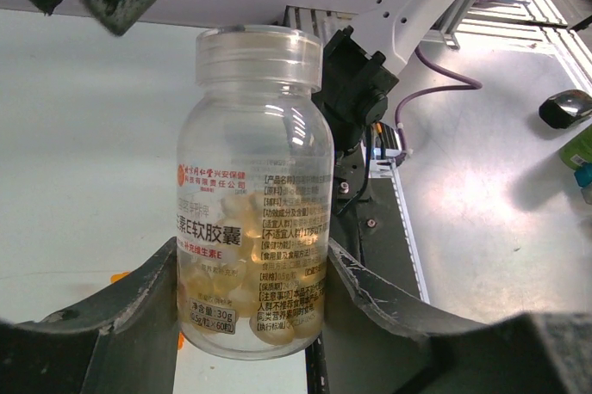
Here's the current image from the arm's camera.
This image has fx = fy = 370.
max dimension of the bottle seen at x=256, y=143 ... 9.3cm
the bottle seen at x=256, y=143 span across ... 4.6cm
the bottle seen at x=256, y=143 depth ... 10.1cm
